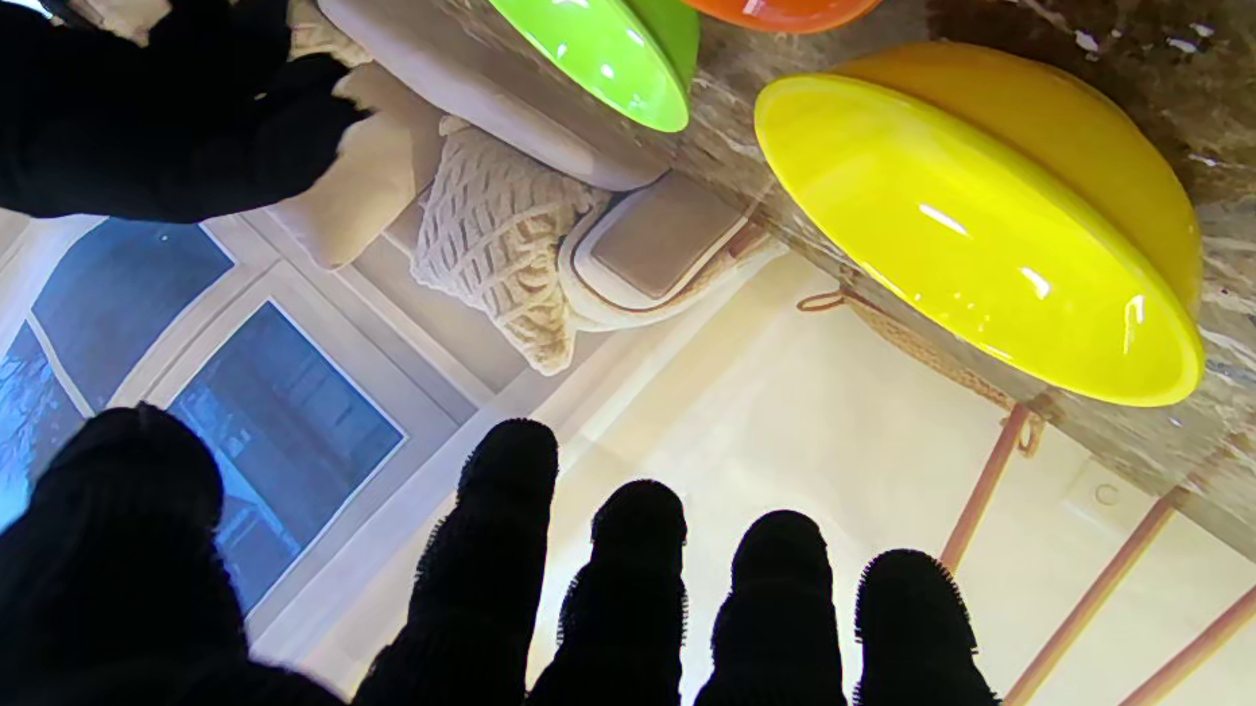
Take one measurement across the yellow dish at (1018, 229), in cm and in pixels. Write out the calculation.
True size ~ 10.7 cm
Edges: (817, 74), (1196, 327)
Size in pixels = sqrt((1196 - 817)**2 + (327 - 74)**2) = 456 px
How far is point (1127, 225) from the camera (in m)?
0.16
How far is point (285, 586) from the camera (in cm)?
59.3
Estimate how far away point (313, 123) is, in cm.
21.6
